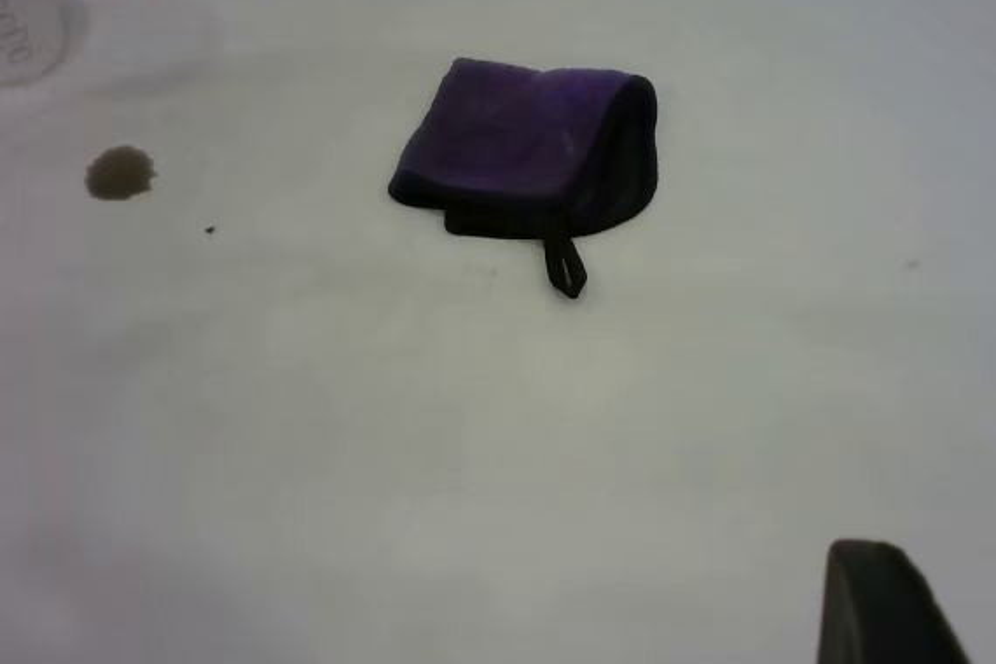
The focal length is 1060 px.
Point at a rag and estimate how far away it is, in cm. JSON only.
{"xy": [525, 147], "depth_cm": 58.1}
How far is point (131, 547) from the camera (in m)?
0.480
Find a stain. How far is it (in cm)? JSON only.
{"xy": [119, 172], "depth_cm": 58.4}
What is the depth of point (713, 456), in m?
0.501
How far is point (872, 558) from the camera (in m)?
0.118
